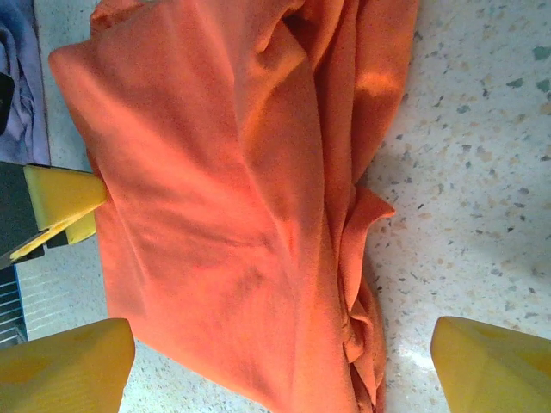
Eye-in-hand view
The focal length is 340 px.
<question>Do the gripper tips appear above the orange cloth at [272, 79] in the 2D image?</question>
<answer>no</answer>
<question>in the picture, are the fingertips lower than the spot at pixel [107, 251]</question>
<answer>yes</answer>
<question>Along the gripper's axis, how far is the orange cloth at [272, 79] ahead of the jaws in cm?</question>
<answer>4.5</answer>
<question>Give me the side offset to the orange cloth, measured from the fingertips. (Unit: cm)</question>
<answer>0.3 left</answer>
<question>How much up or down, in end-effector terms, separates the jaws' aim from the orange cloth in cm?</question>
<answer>6.2 up</answer>
